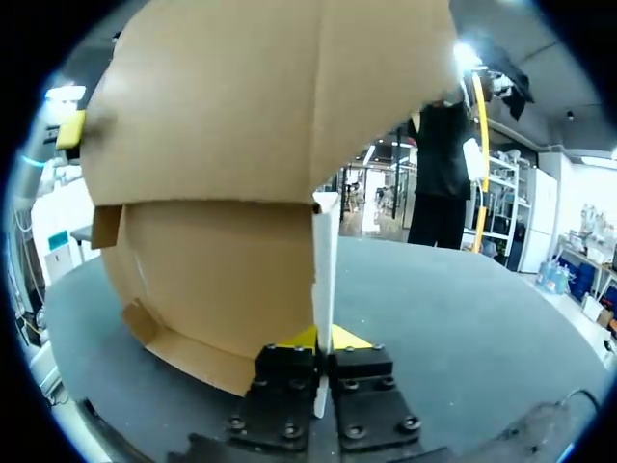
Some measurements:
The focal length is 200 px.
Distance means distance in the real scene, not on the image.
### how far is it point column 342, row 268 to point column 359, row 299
roughly 112 mm

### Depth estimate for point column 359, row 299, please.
roughly 282 mm

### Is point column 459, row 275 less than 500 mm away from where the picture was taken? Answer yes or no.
yes

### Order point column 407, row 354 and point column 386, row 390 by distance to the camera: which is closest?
point column 386, row 390

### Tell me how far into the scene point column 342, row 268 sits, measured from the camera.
roughly 388 mm

